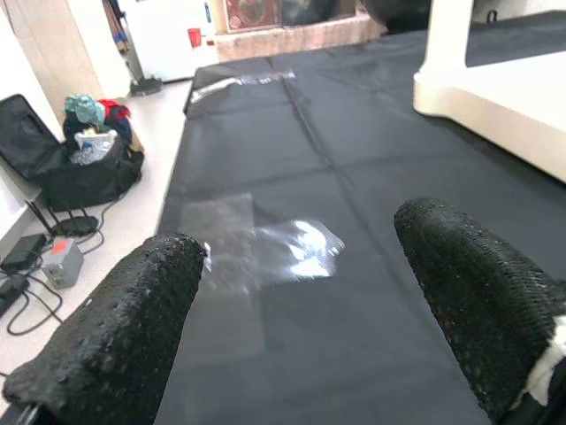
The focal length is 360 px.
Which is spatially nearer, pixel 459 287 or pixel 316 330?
pixel 459 287

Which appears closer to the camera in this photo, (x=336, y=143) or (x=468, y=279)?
(x=468, y=279)

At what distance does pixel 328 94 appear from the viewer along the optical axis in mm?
506

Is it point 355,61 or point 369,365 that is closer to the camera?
point 369,365

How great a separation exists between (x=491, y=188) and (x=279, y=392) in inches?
8.52

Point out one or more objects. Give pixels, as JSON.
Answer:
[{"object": "clear plastic bag", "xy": [264, 248]}]

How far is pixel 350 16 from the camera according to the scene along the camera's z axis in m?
1.25

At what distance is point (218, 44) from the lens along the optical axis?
120.9cm

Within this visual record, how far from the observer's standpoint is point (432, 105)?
39.2 centimetres

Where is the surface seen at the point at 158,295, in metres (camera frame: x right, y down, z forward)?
(-0.026, 0.017, 0.074)

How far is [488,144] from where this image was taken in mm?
330

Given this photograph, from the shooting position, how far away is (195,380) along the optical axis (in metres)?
0.17

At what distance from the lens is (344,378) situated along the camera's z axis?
164mm

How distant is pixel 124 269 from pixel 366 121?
1.229 feet

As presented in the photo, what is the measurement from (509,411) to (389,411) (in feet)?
0.33

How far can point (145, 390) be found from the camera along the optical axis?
2.67 inches

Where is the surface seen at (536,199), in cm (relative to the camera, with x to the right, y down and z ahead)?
(17.7, -0.9, 25.5)

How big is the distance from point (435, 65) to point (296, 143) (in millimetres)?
170
